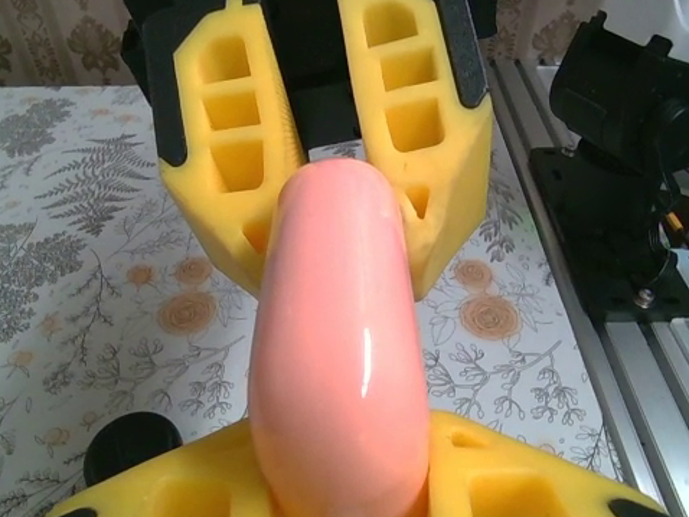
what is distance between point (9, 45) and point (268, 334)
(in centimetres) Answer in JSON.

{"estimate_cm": 78.4}

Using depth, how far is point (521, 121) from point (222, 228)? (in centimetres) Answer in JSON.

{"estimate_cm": 51.9}

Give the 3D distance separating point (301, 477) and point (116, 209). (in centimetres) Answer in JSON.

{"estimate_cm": 45.2}

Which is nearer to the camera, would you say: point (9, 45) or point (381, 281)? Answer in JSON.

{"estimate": "point (381, 281)"}

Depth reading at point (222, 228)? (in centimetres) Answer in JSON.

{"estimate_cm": 10.4}

